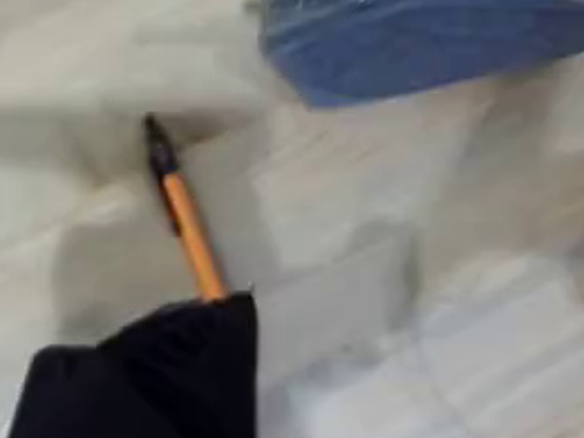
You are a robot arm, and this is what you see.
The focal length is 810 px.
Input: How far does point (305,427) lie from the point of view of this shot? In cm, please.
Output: Maybe 45.2cm.
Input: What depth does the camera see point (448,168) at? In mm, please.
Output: Close to 469mm.
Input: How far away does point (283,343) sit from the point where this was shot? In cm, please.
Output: Around 44.7cm.
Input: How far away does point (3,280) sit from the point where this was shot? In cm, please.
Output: Its depth is about 41.2cm.
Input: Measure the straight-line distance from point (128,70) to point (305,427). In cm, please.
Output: It's about 21.7cm.
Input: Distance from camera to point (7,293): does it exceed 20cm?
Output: Yes
